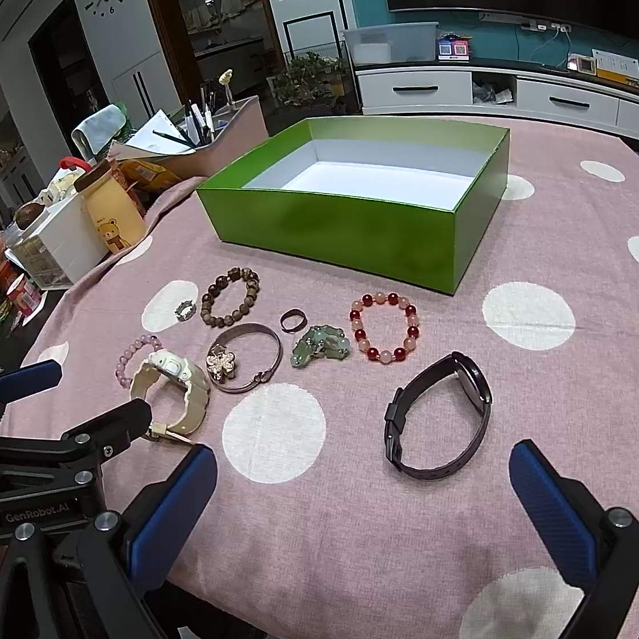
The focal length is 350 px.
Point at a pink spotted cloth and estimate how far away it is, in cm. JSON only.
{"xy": [637, 377], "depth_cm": 19.0}
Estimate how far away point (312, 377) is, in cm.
23.5
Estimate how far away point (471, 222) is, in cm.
24.6
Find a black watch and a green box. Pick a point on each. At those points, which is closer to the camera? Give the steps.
Black watch: at (456, 364), depth ≈ 19.9 cm
Green box: at (434, 176), depth ≈ 38.0 cm
Depths: 19.9 < 38.0
Closer to the camera: black watch
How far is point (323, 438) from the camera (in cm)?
20.5
